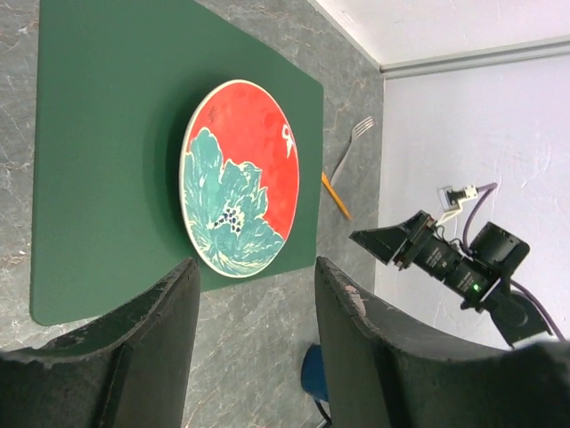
Would you say the plate at (x=240, y=160) is less than 10 centimeters from the gripper's fingertips?
No
